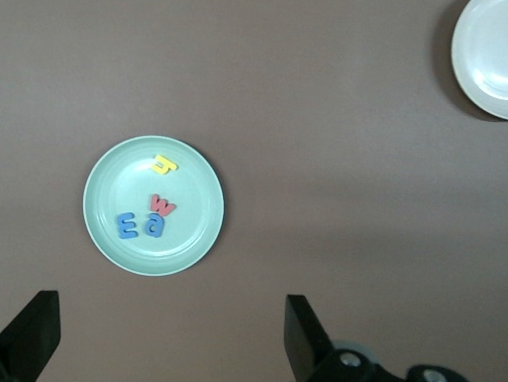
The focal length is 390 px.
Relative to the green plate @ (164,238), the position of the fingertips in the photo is lower.
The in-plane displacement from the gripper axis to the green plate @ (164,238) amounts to 0.04 metres to the left and 0.08 metres down.
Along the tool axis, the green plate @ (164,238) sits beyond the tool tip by 0.39 metres.
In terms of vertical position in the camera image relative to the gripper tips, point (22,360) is further down.
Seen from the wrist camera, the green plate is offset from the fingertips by 0.04 metres to the left.
